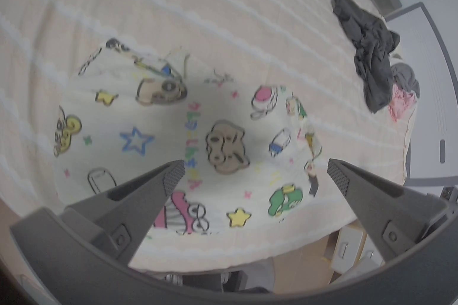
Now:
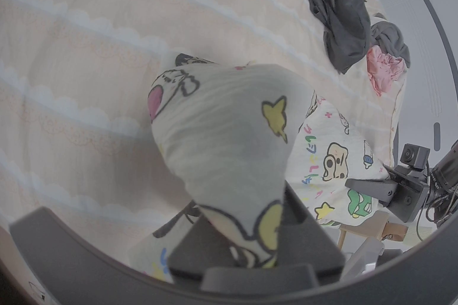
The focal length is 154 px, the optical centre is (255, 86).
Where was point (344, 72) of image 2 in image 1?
[374, 112]
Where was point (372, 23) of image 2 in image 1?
[392, 65]
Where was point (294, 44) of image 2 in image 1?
[352, 102]
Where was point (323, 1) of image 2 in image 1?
[363, 63]
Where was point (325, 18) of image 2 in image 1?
[364, 76]
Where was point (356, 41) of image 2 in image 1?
[384, 94]
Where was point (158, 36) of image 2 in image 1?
[311, 113]
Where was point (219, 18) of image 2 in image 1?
[327, 97]
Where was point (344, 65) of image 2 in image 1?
[376, 109]
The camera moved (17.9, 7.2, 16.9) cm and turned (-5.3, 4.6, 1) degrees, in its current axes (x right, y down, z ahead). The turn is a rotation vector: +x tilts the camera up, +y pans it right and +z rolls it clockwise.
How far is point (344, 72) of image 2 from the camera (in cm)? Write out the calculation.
Match in image 1: (374, 112)
Lens distortion: too large to triangulate
Depth by eye ≈ 31.0 cm
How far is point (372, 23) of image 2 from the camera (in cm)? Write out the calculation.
Match in image 1: (392, 65)
Lens distortion: too large to triangulate
Depth by eye ≈ 52.1 cm
